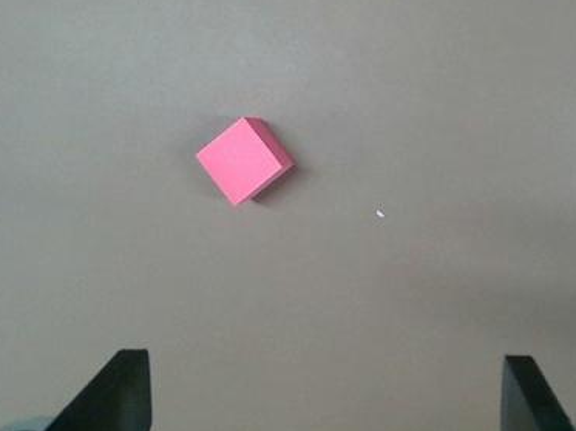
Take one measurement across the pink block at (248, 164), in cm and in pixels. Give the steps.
Real size: about 6.4 cm
Opposite edges: (224, 132), (265, 186)
Size in pixels = sqrt((265 - 224)^2 + (186 - 132)^2) = 68 px
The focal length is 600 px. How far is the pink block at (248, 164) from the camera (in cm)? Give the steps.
Distance from the camera = focal length * real size / size in pixels = 600 * 6.4 / 68 = 56.5 cm
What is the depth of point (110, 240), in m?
0.630
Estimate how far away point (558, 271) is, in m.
0.605
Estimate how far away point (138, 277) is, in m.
0.630
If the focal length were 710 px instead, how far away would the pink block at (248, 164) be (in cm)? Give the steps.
Distance from the camera = focal length * real size / size in pixels = 710 * 6.4 / 68 = 66.8 cm
